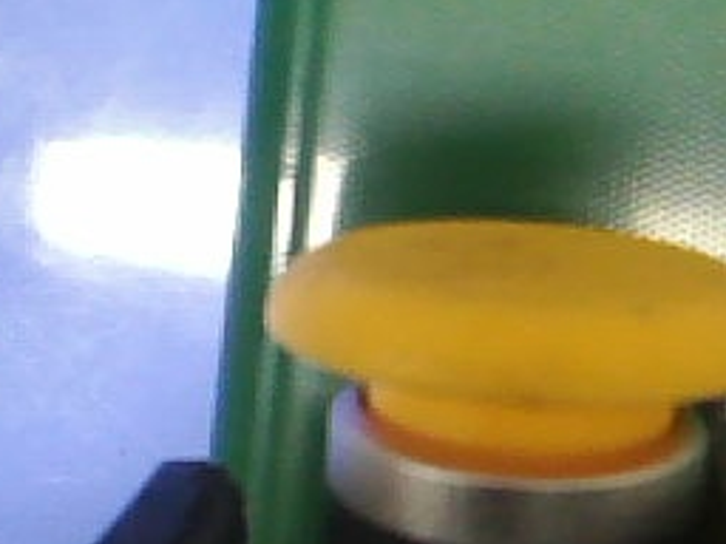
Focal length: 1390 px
the point at x=628, y=372 depth estimate (centimeters) ... 10.0
depth of the point at x=202, y=383 (centimeters) ... 21.4
estimated depth of the point at x=568, y=270 (centimeters) ... 11.0
the point at x=364, y=253 camera depth (centimeters) ... 11.4
the point at x=724, y=165 vs the point at x=412, y=242 closest ... point at x=412, y=242
the point at x=443, y=267 distance from lens (centimeters) ... 11.0
